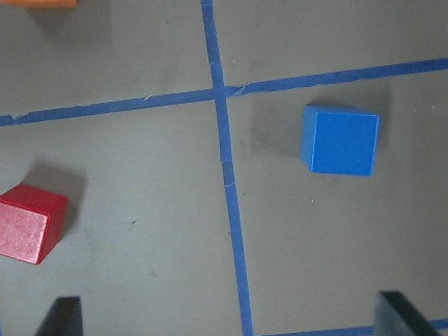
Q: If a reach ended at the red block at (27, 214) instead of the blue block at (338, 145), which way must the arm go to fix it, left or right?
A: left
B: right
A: B
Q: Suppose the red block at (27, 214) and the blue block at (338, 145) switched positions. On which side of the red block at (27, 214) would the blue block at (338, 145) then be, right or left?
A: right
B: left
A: B
